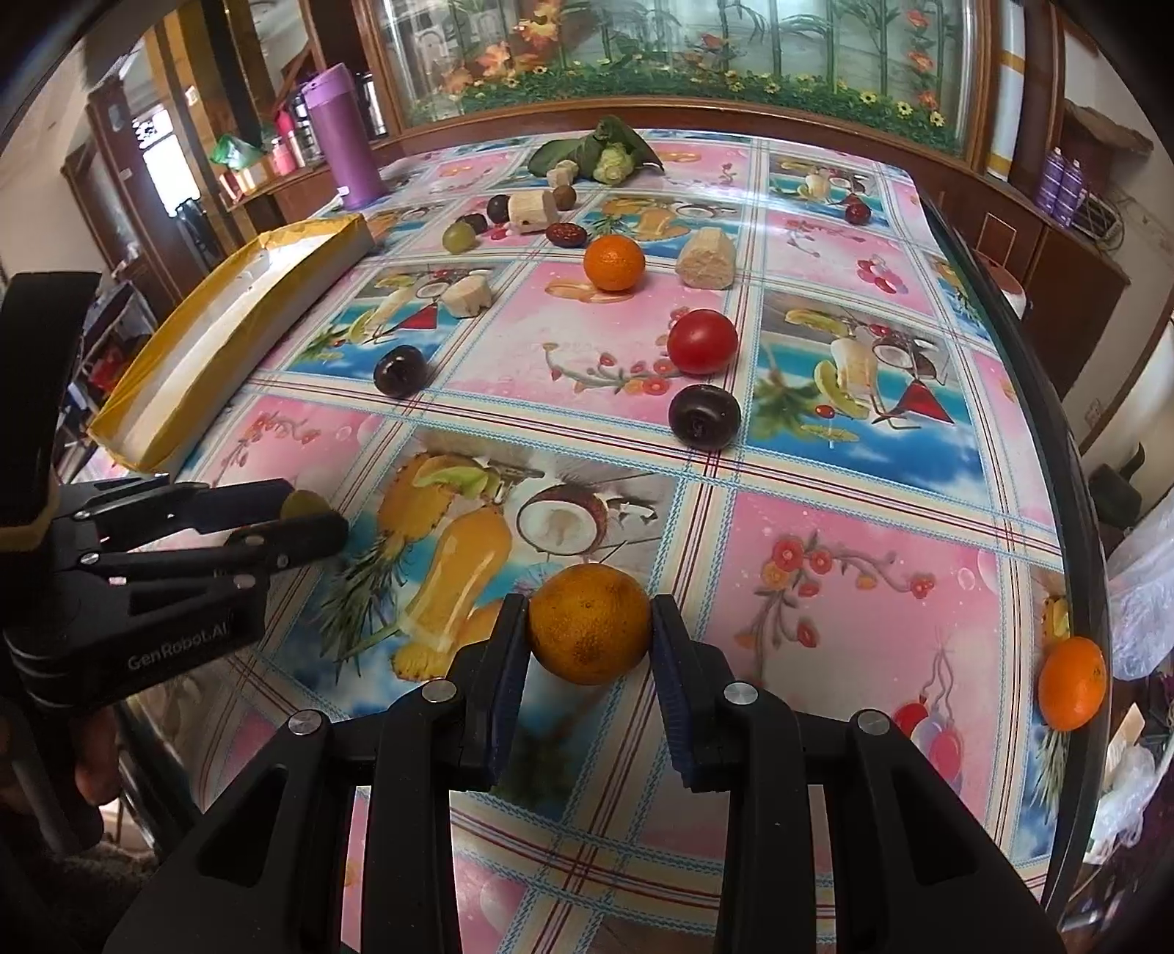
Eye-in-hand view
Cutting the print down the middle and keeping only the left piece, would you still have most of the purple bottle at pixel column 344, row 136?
Yes
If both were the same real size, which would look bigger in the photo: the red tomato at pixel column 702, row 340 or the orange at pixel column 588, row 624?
The orange
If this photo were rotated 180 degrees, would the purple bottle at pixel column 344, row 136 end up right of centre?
Yes
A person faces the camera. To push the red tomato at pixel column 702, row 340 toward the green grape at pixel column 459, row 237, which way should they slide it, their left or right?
Right
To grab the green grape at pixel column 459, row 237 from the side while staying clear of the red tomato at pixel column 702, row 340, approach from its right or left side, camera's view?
Left
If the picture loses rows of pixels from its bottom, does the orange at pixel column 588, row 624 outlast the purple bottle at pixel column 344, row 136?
No
